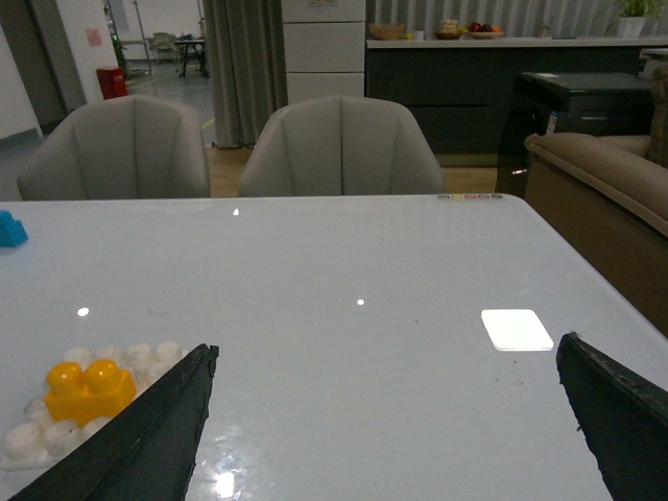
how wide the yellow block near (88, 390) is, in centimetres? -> approx. 5 centimetres
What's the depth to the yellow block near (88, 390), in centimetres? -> approx. 37 centimetres
